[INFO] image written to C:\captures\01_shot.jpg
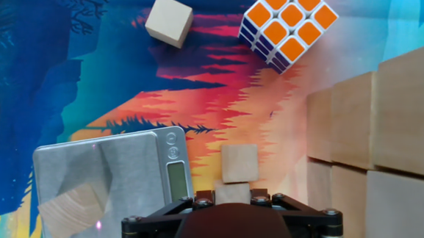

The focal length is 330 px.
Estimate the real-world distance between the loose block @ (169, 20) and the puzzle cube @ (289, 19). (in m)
0.099
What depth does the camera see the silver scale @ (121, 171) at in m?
0.283
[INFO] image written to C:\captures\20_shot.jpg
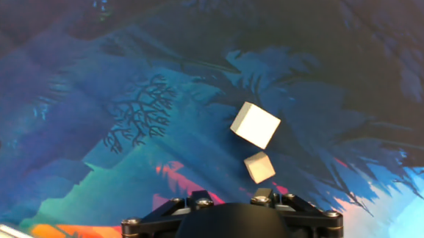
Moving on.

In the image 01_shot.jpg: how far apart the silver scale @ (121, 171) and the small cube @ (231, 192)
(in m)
0.096
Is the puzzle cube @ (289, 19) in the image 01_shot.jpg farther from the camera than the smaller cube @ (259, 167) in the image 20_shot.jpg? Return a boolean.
False
